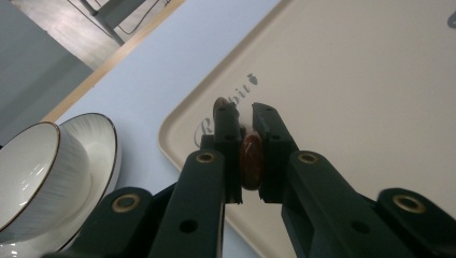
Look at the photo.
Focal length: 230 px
What is the true length of the slim reddish-brown utensil handle, not its size in pixels?
2.2 centimetres

